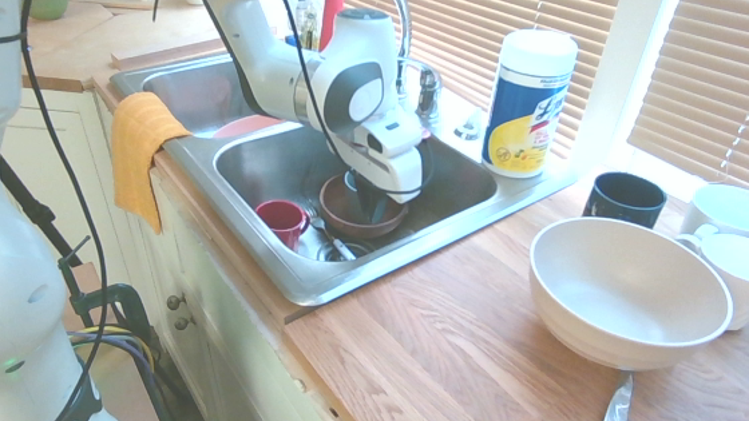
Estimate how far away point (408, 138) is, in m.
0.723
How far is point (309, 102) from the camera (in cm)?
63.7
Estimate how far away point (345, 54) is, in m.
0.641
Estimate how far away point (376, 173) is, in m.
0.785
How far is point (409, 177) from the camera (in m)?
0.741
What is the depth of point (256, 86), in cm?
67.7
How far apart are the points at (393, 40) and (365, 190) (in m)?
0.259
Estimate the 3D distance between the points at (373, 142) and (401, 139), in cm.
3.8
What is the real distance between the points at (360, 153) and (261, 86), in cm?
20.4
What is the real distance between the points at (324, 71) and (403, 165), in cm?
18.0
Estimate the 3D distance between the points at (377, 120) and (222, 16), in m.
0.256
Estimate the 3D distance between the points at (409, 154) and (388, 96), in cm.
8.4
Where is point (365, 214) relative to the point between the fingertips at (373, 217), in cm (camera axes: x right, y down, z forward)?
-1.4, -0.5, -0.5
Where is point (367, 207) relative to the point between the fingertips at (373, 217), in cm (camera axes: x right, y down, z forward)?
-1.2, -1.6, -1.2
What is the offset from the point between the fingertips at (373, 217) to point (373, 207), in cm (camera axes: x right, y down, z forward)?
-0.4, -1.6, -4.2
